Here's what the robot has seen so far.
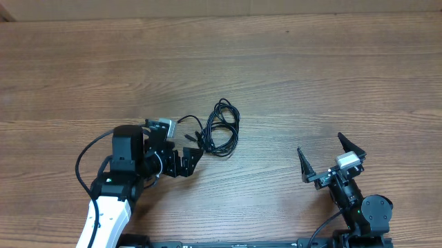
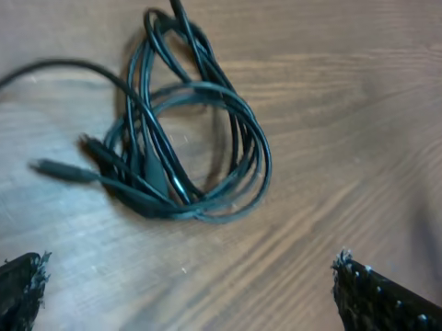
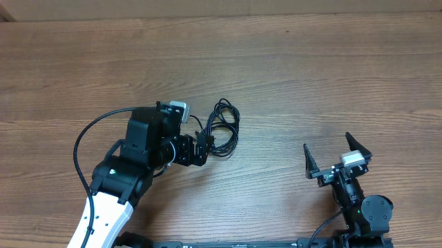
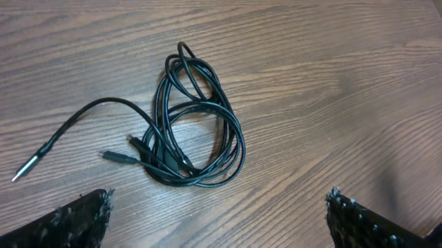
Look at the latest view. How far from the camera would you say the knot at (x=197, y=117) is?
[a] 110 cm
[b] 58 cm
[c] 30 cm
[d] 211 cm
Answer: c
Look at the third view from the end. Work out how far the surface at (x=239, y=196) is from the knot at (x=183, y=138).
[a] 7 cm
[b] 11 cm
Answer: a
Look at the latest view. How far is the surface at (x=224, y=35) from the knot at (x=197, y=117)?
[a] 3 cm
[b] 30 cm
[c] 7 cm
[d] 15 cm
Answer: d
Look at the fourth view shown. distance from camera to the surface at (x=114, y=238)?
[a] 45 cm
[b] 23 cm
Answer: b
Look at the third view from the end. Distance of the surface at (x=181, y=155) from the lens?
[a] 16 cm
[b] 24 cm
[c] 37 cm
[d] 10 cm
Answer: b
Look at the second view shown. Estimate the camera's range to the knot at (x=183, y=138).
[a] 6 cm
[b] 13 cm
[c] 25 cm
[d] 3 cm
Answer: c
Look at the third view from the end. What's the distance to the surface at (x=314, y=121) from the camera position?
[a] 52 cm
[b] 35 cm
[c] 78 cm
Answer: b
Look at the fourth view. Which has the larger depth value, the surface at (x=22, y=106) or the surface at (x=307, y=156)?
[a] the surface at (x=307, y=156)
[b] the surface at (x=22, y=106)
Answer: a
